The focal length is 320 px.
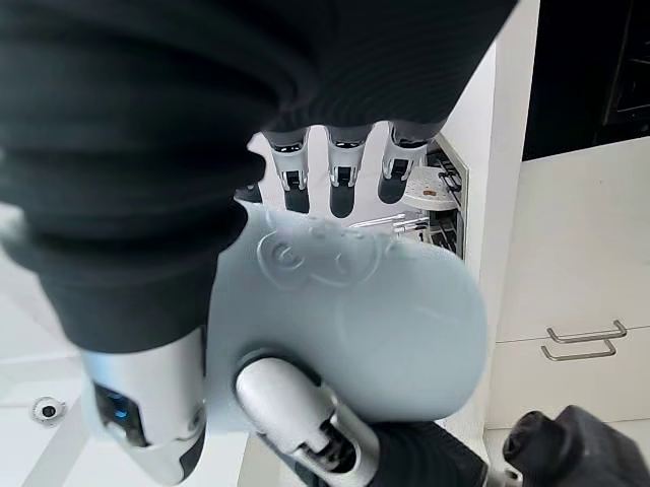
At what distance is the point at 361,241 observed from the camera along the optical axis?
11.7 cm

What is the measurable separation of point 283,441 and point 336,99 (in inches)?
3.77

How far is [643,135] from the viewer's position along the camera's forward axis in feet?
1.364

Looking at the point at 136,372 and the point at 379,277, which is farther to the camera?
the point at 379,277

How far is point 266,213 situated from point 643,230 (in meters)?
0.670

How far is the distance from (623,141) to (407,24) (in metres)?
0.554

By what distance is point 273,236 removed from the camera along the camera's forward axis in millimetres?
112

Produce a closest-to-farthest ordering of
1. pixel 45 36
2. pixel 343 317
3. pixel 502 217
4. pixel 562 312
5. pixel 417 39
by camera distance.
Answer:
pixel 45 36 → pixel 417 39 → pixel 343 317 → pixel 502 217 → pixel 562 312

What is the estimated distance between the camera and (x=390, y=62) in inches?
2.75

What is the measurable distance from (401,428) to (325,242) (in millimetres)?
76

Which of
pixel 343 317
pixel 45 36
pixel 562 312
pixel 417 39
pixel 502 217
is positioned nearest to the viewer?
pixel 45 36

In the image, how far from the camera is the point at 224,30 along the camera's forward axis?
0.158 feet

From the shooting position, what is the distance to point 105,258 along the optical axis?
0.056m

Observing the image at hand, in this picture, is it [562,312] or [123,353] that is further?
[562,312]

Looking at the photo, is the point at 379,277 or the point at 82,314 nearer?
the point at 82,314

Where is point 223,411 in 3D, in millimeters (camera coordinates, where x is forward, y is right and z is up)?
(106, -28, -50)

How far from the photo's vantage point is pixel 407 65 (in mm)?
72

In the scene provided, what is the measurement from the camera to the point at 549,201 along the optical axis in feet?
1.616

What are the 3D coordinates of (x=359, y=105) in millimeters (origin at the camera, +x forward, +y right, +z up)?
(82, 13, 40)

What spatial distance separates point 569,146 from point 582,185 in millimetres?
76

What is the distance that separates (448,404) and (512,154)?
0.412 meters

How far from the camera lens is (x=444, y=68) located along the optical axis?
0.245 ft

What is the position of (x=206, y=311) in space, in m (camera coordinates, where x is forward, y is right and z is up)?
(0.081, -0.026, -0.013)
